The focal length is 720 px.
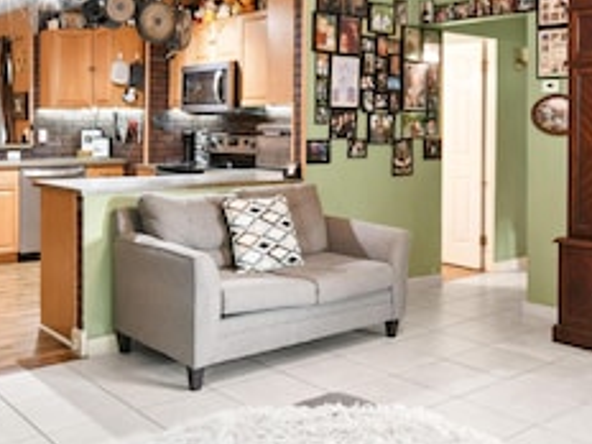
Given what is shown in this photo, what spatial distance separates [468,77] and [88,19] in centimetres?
366

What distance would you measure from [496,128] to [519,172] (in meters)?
0.50

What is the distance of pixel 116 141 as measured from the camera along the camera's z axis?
785 cm

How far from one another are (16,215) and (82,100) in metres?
1.44

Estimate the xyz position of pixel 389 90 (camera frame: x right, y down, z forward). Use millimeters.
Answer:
(737, -1064, 5672)

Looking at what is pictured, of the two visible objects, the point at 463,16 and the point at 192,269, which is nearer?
the point at 192,269

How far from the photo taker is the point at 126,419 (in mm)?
3336

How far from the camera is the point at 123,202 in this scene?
4.26 m

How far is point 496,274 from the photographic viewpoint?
666 centimetres

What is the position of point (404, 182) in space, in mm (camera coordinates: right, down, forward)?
(878, -349, 5899)

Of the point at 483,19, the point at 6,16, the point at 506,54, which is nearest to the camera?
the point at 483,19

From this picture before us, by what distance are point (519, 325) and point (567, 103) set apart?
149cm

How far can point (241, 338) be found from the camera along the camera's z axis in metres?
3.83

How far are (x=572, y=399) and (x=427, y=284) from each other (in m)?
2.39

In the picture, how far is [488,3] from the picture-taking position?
17.1ft

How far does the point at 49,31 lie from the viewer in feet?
24.1

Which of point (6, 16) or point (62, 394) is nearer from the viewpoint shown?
point (62, 394)

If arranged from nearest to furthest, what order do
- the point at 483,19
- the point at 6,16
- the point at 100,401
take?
the point at 100,401 → the point at 483,19 → the point at 6,16

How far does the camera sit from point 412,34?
5772 millimetres

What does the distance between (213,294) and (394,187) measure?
8.40 ft

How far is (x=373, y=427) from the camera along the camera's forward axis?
2.14 meters

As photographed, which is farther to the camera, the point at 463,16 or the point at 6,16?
the point at 6,16

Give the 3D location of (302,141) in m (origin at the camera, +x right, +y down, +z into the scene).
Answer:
(0.04, -0.60, 5.20)
